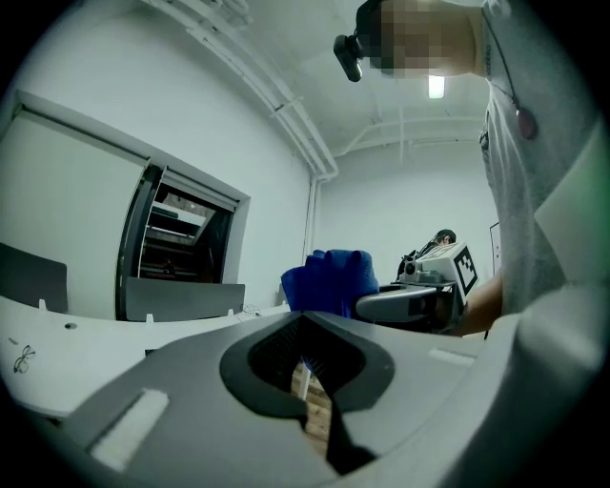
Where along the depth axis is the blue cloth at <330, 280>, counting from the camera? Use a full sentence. The depth of the blue cloth at <330, 280> is 0.135 m.
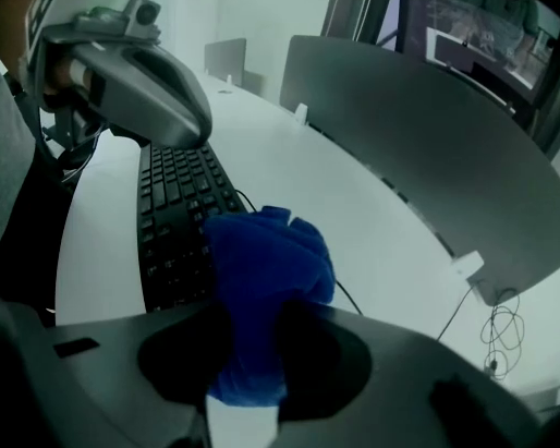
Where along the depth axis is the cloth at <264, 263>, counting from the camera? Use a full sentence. The depth of the cloth at <264, 263> is 0.090 m.
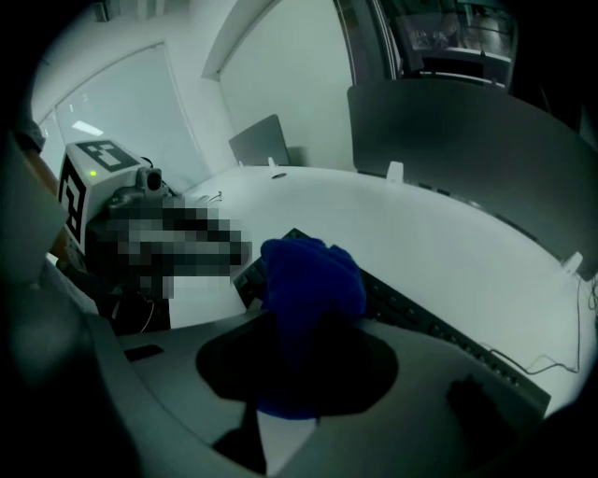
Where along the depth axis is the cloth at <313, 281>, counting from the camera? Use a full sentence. The depth of the cloth at <313, 281> is 0.089 m.
